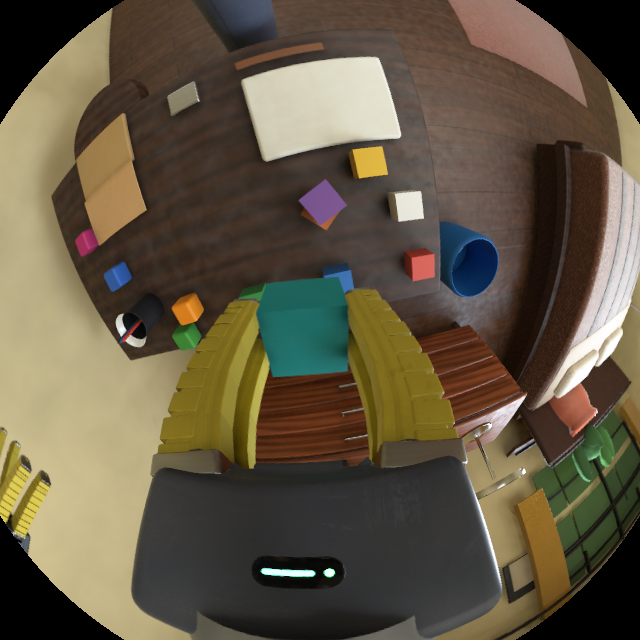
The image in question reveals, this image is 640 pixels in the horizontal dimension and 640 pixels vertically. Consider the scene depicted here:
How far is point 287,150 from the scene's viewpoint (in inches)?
12.32

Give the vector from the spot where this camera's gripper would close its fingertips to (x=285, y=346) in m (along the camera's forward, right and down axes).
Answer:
(-0.006, -0.012, 0.012)

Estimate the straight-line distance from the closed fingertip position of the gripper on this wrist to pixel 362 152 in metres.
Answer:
0.335

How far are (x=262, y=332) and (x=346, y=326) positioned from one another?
0.167ft

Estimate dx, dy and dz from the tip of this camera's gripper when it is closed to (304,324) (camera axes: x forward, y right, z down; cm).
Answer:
(-1.4, 0.1, -0.2)

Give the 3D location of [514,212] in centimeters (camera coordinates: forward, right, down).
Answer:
(99.8, 131.1, -72.4)

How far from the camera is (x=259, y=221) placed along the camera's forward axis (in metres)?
0.401

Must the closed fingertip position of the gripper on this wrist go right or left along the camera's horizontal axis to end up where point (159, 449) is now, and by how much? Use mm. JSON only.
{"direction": "left", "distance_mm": 42}

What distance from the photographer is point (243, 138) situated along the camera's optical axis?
12.02 inches

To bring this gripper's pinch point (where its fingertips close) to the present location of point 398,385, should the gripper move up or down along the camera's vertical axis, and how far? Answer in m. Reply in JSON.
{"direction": "down", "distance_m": 0.018}

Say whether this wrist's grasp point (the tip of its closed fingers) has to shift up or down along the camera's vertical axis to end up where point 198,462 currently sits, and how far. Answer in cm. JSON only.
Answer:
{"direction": "down", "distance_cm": 3.6}

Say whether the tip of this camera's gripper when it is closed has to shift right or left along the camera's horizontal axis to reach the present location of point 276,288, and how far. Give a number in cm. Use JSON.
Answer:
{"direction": "left", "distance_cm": 2.0}

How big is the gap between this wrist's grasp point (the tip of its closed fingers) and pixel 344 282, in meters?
0.307

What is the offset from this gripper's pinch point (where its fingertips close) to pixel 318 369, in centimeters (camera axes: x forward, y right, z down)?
(0.7, 0.9, 3.0)

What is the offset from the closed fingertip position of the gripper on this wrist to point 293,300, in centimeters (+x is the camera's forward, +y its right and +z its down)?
(-1.0, -0.6, -1.6)

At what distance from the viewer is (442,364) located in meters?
1.153

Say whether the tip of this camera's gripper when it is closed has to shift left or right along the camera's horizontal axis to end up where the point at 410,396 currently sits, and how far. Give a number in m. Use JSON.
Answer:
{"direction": "right", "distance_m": 0.040}

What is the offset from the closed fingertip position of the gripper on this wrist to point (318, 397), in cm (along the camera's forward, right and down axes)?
(105.1, 0.1, 42.3)

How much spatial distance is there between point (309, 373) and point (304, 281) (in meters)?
0.065

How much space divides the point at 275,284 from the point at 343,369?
77 mm
